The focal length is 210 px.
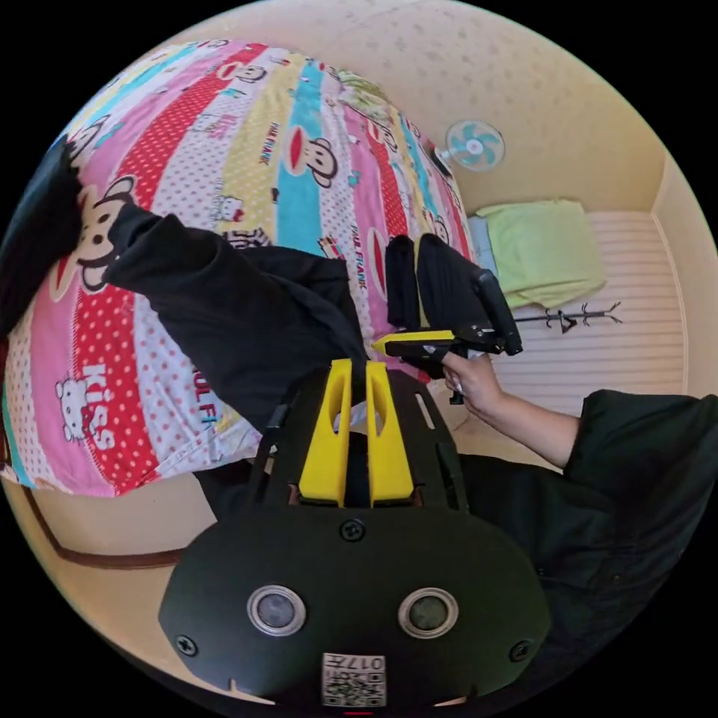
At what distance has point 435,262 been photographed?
38.8 centimetres

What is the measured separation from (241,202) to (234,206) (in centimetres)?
1.6

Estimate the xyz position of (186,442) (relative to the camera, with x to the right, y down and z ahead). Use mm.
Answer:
(-214, 93, 191)

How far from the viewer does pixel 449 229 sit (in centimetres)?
78.4

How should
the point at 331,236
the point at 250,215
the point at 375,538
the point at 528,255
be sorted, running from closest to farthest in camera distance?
the point at 375,538 → the point at 250,215 → the point at 331,236 → the point at 528,255

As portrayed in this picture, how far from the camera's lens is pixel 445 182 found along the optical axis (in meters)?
0.85

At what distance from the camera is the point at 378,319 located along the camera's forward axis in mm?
450

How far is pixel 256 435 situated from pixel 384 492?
0.26m

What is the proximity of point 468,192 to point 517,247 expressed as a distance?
2.039 feet

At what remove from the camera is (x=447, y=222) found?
77.6cm

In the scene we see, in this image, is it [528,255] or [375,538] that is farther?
[528,255]

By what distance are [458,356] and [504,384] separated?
218.4 centimetres

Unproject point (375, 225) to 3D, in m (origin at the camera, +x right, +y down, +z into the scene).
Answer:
(0.030, -0.353, 0.463)

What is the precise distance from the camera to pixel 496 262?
1.47 meters

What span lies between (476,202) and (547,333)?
1.36m

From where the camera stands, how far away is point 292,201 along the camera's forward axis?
31.2 centimetres

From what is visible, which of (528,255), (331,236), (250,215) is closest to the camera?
(250,215)

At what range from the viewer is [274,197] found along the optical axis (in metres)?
0.28

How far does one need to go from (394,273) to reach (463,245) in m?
0.68

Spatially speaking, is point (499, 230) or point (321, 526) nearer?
point (321, 526)

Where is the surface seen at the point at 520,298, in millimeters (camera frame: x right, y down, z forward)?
(1374, -587, 1496)

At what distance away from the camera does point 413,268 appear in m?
0.44

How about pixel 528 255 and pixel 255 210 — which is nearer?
pixel 255 210
